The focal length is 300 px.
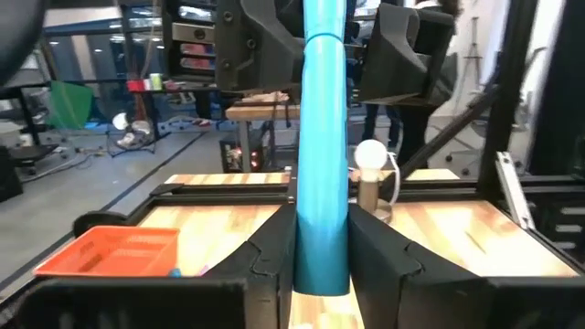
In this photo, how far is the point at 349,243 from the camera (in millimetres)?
97

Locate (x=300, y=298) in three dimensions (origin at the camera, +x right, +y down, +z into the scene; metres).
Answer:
(0.008, 0.175, 0.393)

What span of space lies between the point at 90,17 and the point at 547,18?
533.5 cm

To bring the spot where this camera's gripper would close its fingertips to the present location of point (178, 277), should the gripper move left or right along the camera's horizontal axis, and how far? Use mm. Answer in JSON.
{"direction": "left", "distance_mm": 24}

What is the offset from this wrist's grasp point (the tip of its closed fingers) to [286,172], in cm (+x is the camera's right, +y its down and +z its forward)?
(-3.1, -0.6, 69.3)

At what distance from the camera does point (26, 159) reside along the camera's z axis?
3268mm

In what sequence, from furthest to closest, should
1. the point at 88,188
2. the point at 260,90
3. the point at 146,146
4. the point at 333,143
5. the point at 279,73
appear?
1. the point at 146,146
2. the point at 88,188
3. the point at 260,90
4. the point at 279,73
5. the point at 333,143

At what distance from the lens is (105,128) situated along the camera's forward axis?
448.9cm

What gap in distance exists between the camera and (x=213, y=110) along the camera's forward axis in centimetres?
469.3

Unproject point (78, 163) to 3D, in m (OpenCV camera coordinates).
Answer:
(-2.719, -0.052, 3.683)

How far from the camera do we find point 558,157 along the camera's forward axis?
2.33 meters

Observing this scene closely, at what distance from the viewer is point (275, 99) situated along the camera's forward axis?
207.7cm

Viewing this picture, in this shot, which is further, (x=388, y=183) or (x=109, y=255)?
(x=388, y=183)

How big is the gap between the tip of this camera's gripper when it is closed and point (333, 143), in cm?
2.8

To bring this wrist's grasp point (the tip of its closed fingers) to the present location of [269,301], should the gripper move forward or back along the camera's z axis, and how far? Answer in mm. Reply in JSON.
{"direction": "back", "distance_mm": 56}

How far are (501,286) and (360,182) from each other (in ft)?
1.76

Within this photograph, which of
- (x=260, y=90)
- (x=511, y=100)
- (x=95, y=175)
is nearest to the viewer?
(x=260, y=90)

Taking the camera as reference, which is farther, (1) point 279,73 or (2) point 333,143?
(1) point 279,73

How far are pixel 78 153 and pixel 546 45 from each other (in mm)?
5258

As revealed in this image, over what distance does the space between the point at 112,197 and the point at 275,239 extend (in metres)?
3.14

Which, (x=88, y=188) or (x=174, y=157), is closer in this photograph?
(x=88, y=188)

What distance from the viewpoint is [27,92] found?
3.71 m

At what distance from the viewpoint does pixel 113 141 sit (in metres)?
4.11

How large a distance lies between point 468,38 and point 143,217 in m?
4.44

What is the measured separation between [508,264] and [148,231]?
554 millimetres

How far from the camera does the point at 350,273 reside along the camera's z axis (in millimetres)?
96

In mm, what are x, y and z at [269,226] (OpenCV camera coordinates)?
(-7, 17, 85)
